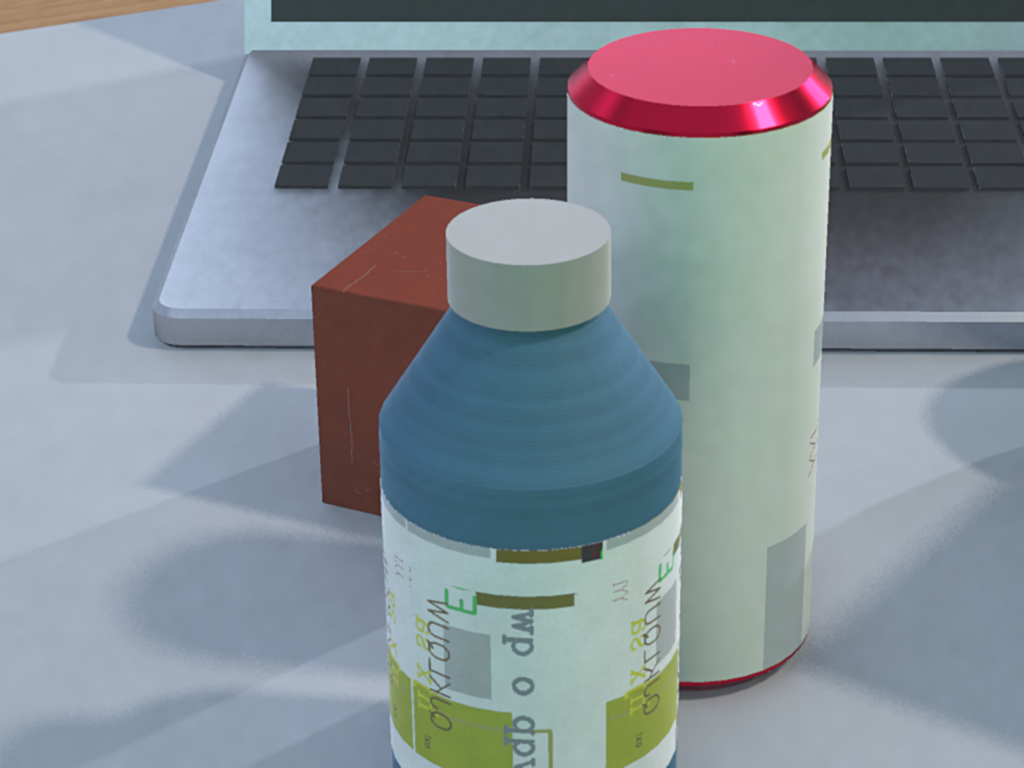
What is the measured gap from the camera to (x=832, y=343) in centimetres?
71.3

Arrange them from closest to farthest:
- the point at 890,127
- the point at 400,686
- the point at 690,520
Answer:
the point at 400,686, the point at 690,520, the point at 890,127

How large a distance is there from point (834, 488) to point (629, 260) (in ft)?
0.475

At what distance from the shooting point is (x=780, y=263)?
0.526 meters

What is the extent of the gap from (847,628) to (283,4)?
388mm

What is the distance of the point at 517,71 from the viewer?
87.6 cm

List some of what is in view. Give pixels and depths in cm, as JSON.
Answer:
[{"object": "bottle", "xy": [531, 512], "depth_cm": 47.6}]

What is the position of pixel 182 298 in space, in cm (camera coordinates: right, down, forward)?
(-9.0, -2.3, 72.4)

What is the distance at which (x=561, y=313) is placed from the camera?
47.4 cm

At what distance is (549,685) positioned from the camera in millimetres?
493

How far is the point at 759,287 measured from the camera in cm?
52.6

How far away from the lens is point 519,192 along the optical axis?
787 mm

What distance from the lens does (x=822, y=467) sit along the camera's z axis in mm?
659

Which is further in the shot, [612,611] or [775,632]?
[775,632]

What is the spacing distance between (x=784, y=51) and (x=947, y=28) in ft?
1.211

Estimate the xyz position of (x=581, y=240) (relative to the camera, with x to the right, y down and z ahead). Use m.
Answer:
(0.013, -0.026, 0.478)

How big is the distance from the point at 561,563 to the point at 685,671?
0.092m
